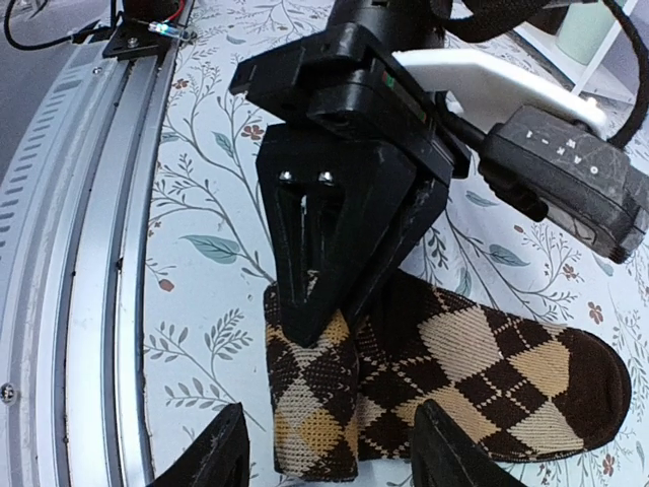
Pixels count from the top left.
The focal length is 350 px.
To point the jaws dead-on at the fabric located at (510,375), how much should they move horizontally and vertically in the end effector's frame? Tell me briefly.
It's 3.5 in right and 1.4 in down.

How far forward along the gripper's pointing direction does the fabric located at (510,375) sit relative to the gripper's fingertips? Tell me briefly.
1.6 in more.

